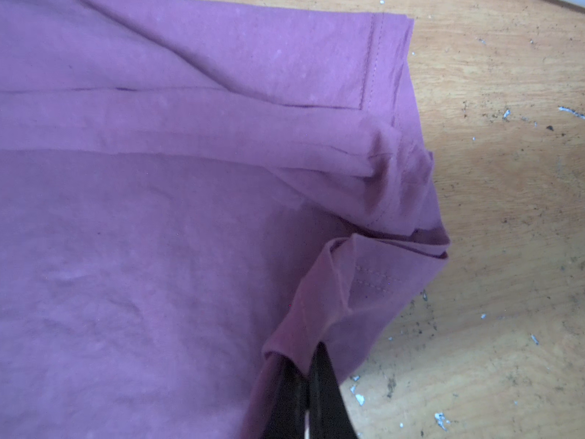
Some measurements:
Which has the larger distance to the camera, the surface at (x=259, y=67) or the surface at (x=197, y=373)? The surface at (x=259, y=67).
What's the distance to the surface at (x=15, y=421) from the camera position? 10.9 centimeters.
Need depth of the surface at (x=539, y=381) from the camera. 14.3 centimeters.
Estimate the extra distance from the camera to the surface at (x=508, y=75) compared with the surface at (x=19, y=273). 6.2 centimeters.
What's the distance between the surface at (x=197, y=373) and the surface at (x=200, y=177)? 9.2 centimeters.
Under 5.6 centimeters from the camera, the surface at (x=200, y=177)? Nope.
